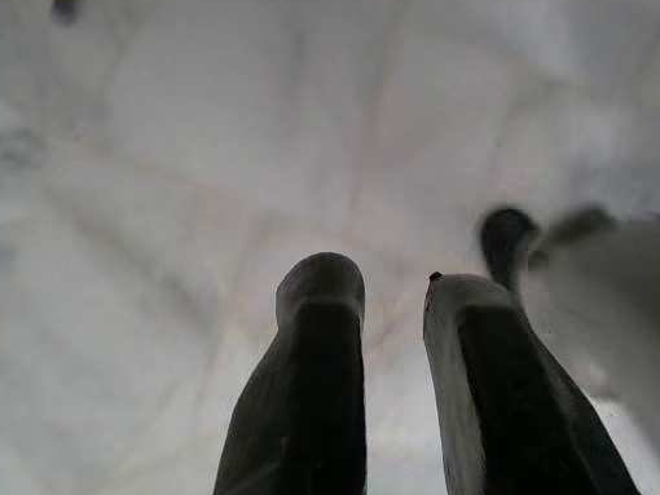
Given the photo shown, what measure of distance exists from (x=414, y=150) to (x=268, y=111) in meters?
0.188

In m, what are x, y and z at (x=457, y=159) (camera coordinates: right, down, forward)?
(0.151, -0.104, 0.617)

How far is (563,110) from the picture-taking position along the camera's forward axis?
0.590 meters

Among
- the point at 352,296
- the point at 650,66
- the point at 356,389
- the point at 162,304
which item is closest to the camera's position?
the point at 356,389

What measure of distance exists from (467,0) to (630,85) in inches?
8.19

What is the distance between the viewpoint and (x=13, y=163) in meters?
0.753

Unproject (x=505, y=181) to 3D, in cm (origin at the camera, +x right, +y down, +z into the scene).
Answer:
(20.5, -7.7, 61.0)

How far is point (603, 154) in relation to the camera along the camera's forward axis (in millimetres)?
588

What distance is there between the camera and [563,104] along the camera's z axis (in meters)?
0.590

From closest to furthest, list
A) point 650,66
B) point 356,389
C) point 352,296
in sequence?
1. point 356,389
2. point 352,296
3. point 650,66

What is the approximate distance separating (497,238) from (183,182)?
39.6cm

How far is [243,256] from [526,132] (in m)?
0.374

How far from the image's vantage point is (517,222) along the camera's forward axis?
59.6 centimetres

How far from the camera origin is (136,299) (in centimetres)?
71.8

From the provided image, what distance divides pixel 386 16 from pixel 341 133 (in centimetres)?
14.9

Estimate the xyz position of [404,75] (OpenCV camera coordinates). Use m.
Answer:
(0.089, -0.205, 0.619)

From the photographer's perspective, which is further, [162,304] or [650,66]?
[162,304]

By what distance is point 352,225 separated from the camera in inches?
25.52

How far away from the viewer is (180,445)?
0.735 metres

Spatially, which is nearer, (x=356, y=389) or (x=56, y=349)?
(x=356, y=389)

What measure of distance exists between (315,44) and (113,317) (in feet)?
1.477

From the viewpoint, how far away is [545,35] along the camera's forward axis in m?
0.587

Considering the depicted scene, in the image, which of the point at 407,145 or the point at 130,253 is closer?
the point at 407,145
